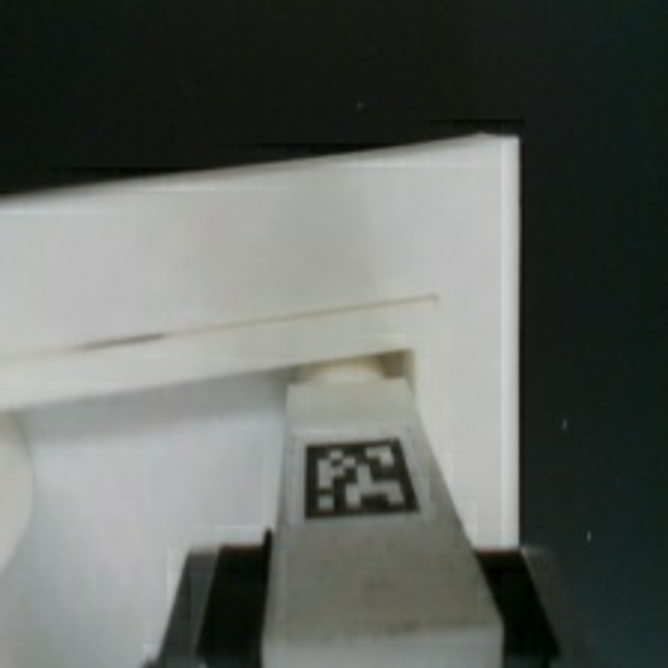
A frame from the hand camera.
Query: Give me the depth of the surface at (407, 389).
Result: 12.2 cm
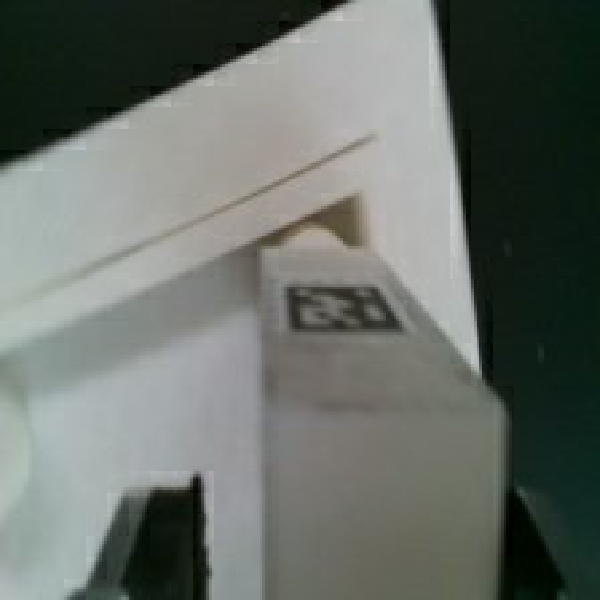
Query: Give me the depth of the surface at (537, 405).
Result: 16.4 cm
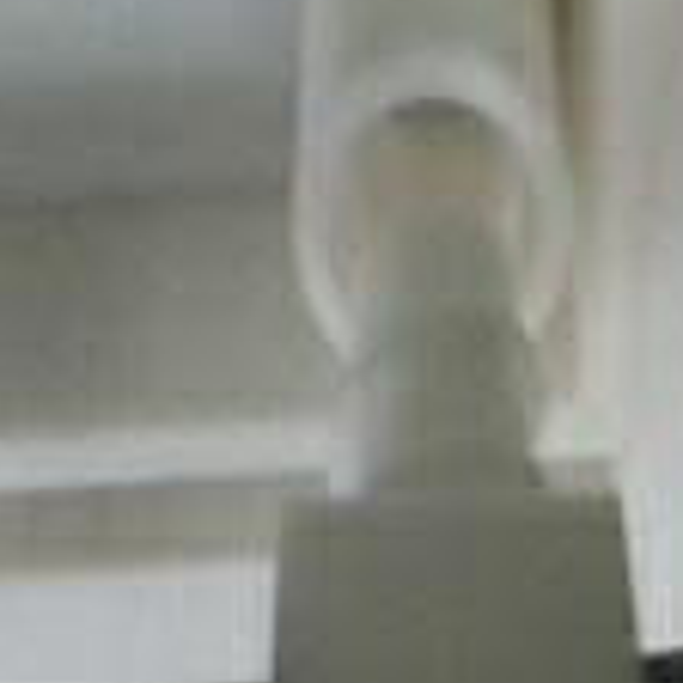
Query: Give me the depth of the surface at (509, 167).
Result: 10.6 cm
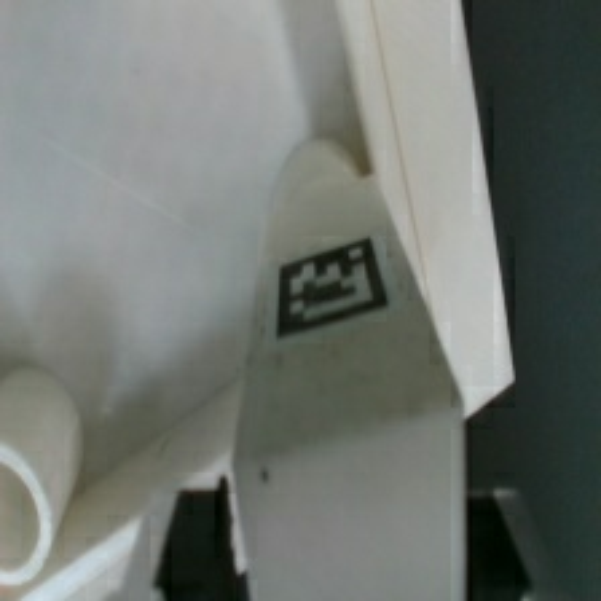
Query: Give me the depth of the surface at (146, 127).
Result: 13.7 cm
